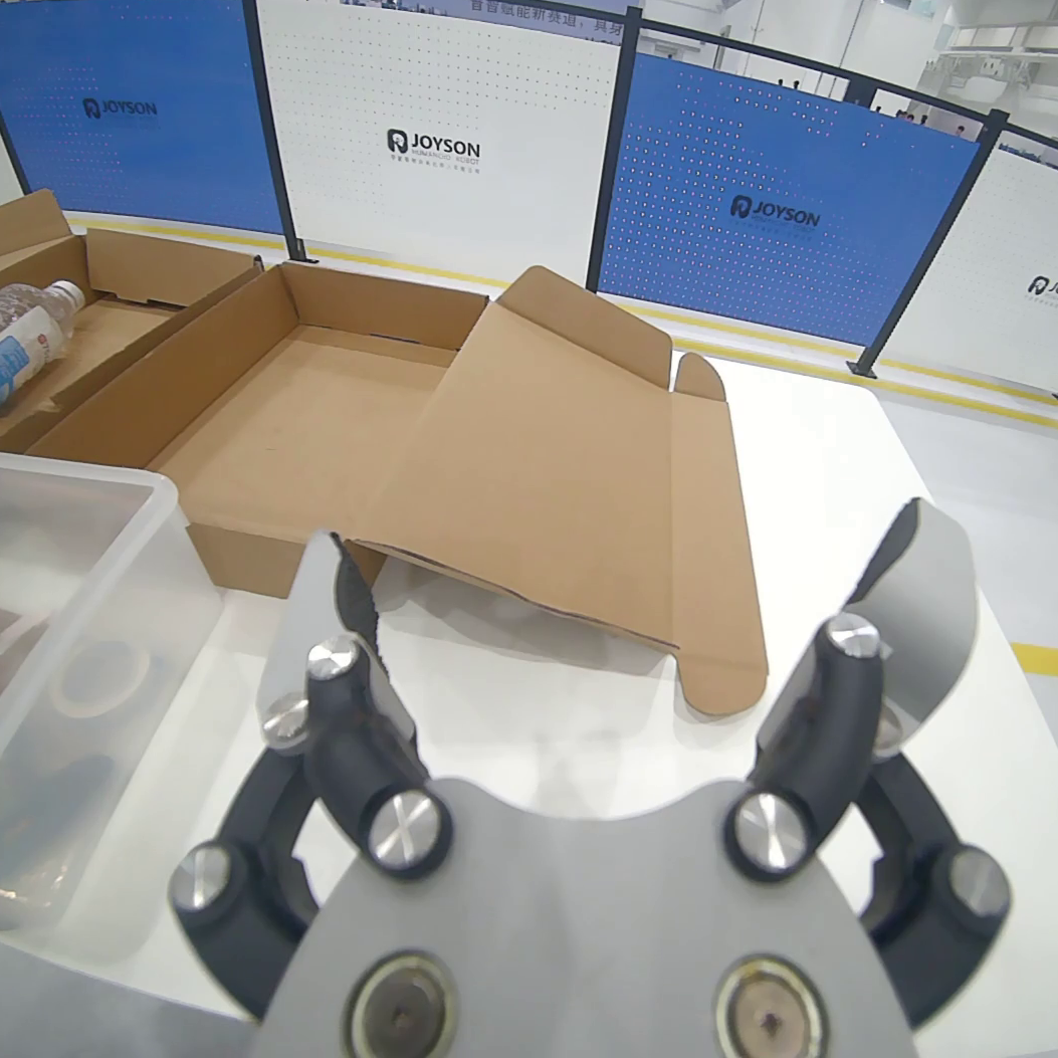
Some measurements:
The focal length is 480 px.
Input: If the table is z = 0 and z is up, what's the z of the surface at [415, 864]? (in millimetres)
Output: 216 mm
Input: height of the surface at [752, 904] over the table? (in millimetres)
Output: 220 mm
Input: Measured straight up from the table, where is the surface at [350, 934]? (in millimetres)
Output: 214 mm
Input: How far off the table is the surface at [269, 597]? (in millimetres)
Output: 0 mm
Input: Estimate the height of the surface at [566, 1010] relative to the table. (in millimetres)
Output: 218 mm
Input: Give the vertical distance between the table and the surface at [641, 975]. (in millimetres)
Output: 219 mm
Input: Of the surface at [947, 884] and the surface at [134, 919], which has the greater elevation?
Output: The surface at [947, 884]
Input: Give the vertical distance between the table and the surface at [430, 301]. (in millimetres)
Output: 50 mm
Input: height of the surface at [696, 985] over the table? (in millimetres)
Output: 220 mm
